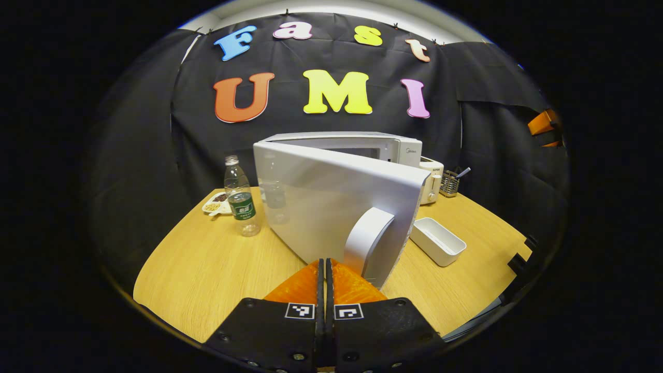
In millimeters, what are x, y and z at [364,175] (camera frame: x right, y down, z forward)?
(29, -13, 135)

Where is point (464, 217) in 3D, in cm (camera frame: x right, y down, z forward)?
(47.2, 11.3, 42.8)

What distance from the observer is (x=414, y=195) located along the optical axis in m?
0.11

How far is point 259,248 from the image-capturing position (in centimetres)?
33.7

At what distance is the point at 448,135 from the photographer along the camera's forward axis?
86.8 cm

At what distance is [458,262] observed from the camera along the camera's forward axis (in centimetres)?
25.7

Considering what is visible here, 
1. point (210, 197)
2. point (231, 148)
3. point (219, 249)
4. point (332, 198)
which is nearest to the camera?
point (332, 198)

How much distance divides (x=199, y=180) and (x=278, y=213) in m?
0.69

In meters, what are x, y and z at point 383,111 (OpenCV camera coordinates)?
(0.294, -0.485, 0.792)

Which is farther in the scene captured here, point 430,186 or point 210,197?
point 210,197

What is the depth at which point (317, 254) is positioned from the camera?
9.15 inches

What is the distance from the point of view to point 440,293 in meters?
0.20

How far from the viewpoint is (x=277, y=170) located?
25.2 centimetres

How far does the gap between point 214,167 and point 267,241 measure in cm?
58.6

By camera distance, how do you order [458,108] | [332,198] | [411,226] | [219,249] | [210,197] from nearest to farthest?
[411,226]
[332,198]
[219,249]
[210,197]
[458,108]

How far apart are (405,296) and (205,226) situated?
1.818 feet

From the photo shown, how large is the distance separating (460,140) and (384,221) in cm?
127.1

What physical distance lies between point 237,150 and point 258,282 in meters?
0.68

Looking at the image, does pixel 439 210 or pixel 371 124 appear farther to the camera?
pixel 371 124

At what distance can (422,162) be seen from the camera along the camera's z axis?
49.0 cm

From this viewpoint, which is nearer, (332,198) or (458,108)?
(332,198)

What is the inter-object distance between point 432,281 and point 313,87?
949 mm

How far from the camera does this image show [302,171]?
199mm
